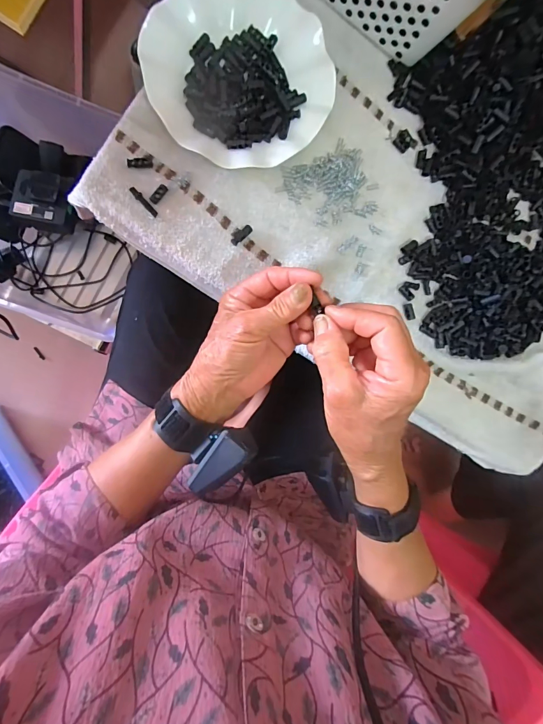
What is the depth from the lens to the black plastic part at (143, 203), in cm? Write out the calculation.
Edges: (129, 187), (157, 216)
Physical size parallel to the image plane ≈ 3.9 cm
Size in pixels = sqrt((157 - 129)^2 + (216 - 187)^2) = 40 px
Focal length ≈ 360 px
Depth = focal length * physical size / size in pixels = 360 * 3.9 / 40 = 35.1 cm
